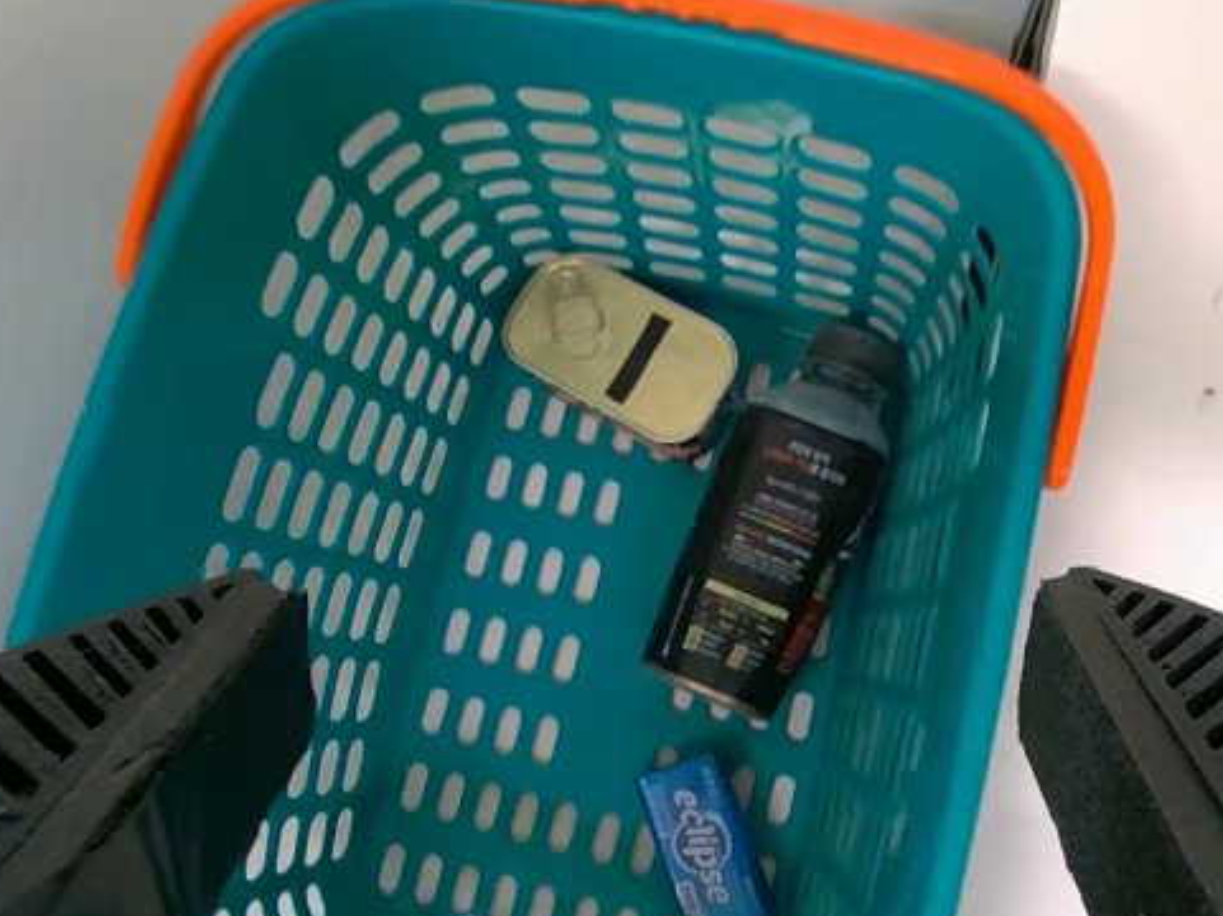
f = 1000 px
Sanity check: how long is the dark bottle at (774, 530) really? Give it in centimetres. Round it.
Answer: ~17 centimetres.
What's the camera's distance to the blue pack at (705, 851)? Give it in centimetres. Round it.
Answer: ~42 centimetres.
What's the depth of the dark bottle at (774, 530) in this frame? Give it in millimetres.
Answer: ~392 millimetres.
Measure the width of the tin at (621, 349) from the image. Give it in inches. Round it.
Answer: ~2 inches.
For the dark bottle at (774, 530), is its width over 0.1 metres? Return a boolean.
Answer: False
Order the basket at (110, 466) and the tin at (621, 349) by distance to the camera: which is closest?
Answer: The basket.
